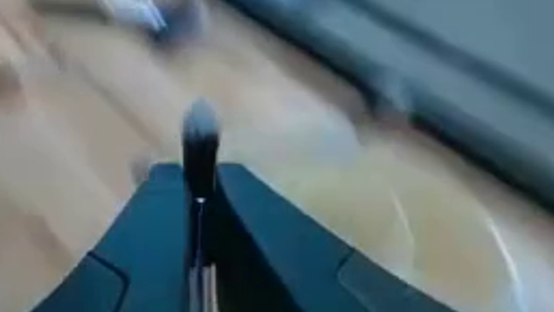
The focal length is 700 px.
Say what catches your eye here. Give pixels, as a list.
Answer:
- thin brush [197,205]

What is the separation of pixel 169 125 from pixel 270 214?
0.391 metres

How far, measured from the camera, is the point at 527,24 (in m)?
2.067

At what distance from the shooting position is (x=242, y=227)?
8.6 centimetres

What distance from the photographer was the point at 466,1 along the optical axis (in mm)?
2145

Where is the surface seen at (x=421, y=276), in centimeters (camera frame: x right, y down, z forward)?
(6.2, 5.2, 33.6)

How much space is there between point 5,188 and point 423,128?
0.270 meters

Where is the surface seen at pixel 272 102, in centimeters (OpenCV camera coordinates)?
(-0.5, -3.8, 49.4)

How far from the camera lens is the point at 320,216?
29.5cm

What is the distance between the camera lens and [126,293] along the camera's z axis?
0.067 metres

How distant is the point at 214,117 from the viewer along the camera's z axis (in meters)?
0.474

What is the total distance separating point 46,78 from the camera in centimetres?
49.9

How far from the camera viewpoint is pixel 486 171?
1.496 feet

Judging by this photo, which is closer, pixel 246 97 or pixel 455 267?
pixel 455 267

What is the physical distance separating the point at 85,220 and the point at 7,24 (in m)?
0.224

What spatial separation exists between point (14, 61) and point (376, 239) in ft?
1.127

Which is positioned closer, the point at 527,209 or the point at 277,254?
the point at 277,254

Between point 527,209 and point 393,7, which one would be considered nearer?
point 527,209
